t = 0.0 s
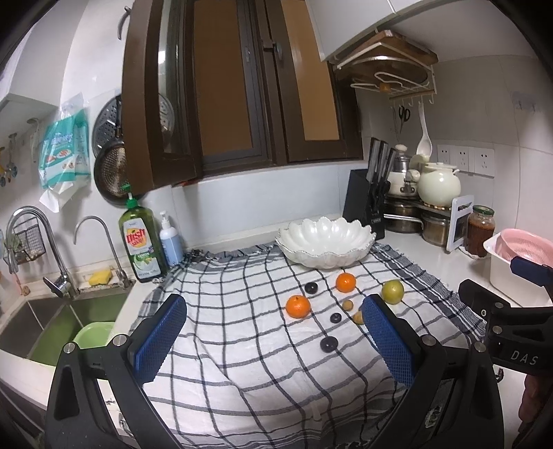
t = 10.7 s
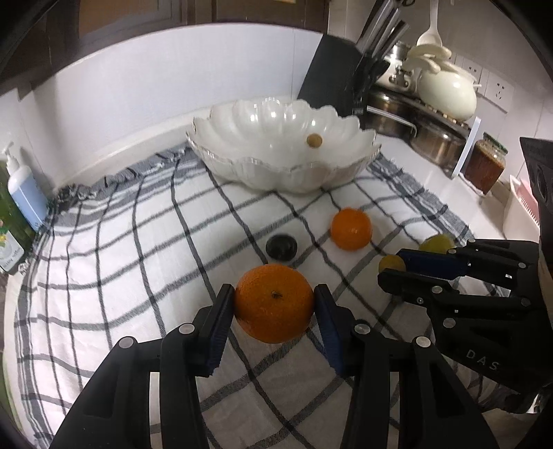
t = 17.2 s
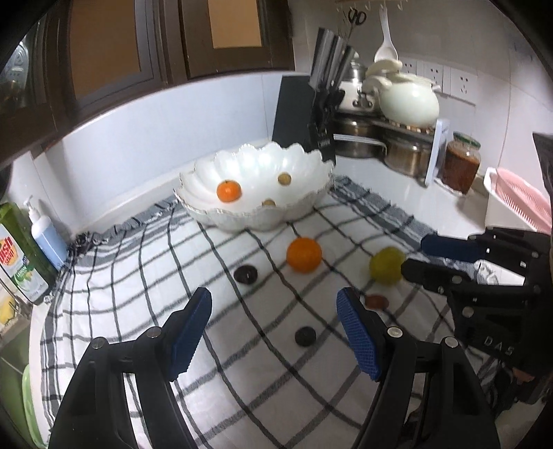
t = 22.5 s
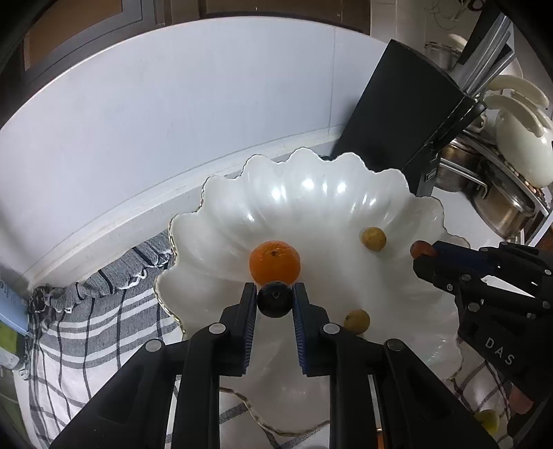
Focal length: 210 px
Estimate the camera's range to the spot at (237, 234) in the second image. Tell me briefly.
Close to 22.7 centimeters.
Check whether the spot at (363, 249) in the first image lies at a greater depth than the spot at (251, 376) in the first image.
Yes
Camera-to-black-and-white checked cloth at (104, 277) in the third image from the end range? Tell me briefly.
About 18.0 centimeters.
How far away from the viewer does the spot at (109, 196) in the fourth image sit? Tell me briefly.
20.1 centimeters or so.
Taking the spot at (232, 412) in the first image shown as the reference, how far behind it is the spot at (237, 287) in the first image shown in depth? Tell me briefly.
30.5 centimeters behind.
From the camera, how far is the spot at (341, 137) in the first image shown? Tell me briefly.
Estimated at 79.6 centimeters.
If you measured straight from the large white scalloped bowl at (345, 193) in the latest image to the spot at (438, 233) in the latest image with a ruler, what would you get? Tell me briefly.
approx 12.5 centimeters
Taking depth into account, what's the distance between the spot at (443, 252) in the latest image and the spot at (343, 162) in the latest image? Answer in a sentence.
They're about 16.7 centimeters apart.
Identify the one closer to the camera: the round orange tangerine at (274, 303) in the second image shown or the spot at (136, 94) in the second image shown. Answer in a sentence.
The round orange tangerine at (274, 303) in the second image shown is closest.
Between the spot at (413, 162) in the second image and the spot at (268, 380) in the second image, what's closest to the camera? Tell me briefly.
Looks like the spot at (268, 380) in the second image.
